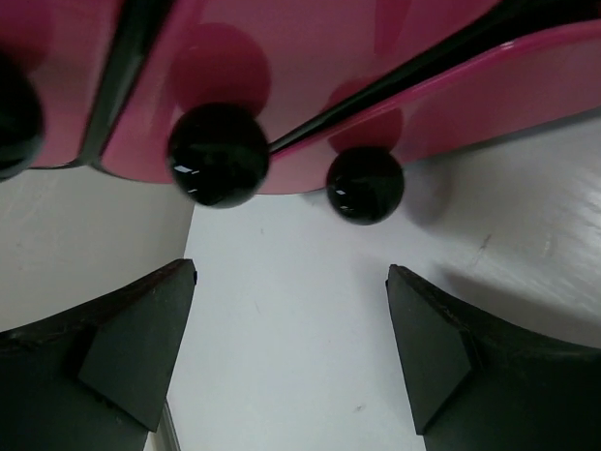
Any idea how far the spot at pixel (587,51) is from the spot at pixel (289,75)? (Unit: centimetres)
7.0 centimetres
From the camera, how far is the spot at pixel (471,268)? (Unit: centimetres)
14.5 centimetres
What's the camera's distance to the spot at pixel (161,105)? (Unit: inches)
4.5 inches
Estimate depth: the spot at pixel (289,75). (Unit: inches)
4.0 inches
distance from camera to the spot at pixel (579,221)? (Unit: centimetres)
11.6 centimetres
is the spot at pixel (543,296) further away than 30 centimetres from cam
no
